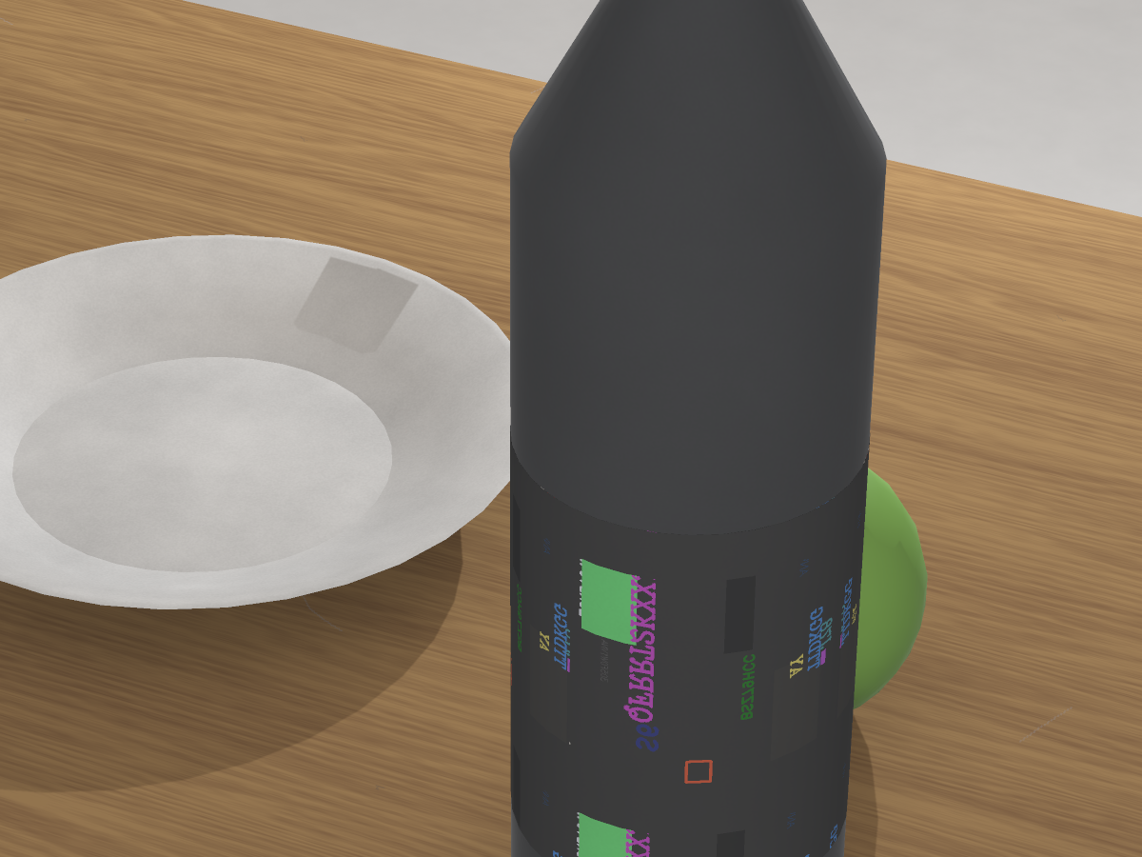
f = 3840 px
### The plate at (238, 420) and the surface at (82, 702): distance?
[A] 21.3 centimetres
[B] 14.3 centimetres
[B] 14.3 centimetres

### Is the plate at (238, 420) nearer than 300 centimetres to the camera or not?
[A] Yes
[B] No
[A] Yes

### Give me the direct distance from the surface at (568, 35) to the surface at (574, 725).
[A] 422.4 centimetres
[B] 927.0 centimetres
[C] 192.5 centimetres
[C] 192.5 centimetres

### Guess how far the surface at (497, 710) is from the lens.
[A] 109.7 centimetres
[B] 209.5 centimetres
[A] 109.7 centimetres

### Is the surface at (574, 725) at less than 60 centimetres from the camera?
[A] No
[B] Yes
[A] No

